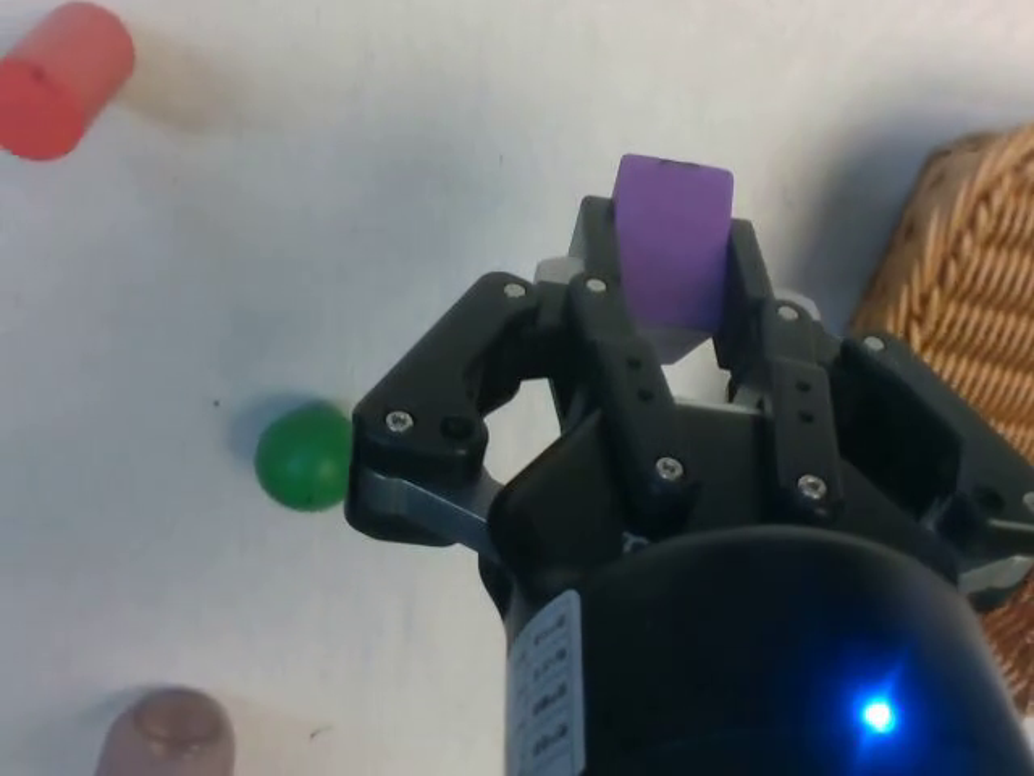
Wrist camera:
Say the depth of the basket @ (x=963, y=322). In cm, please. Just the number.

40.0

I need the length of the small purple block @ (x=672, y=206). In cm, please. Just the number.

3.8

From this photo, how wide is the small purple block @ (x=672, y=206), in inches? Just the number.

0.9

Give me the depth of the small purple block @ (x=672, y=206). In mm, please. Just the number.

215

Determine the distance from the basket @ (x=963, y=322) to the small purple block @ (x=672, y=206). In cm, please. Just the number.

23.5

